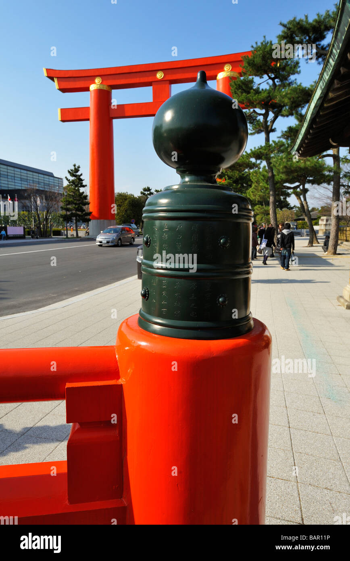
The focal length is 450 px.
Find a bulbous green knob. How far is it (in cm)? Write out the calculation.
Position in the image: (199, 130)
Opposite edges: (154, 145), (244, 115)
Apparent span = sqrt((244 - 154)**2 + (145 - 115)**2) = 95 px
Actual span ~ 24.2 cm
Depth = focal length * actual span / apparent span = 450 * 24.2 / 95 = 114.6 cm
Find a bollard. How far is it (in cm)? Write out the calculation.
Position in the image: (196, 333)
Opposite edges: (193, 522), (200, 71)
Apparent span = sqrt((200 - 193)**2 + (522 - 71)**2) = 451 px
Actual span ~ 113.9 cm
Depth = focal length * actual span / apparent span = 450 * 113.9 / 451 = 113.6 cm
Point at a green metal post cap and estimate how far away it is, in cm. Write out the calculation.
Position in the image: (196, 223)
Opposite edges: (194, 338), (201, 70)
Apparent span = sqrt((201 - 194)**2 + (338 - 70)**2) = 268 px
Actual span ~ 67.5 cm
Depth = focal length * actual span / apparent span = 450 * 67.5 / 268 = 113.3 cm
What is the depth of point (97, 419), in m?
1.16
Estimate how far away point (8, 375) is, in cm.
115.1
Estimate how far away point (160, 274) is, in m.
1.12
